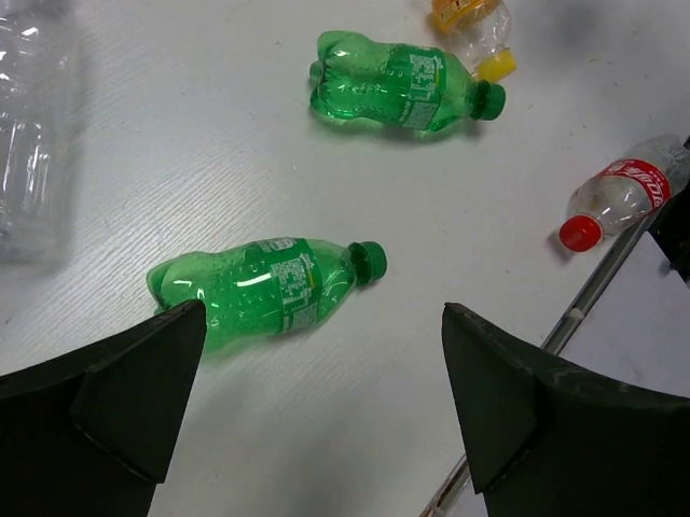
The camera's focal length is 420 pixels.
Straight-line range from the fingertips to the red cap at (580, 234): 0.301m.
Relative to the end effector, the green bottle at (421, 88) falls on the right.
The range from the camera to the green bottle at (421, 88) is 0.312m.
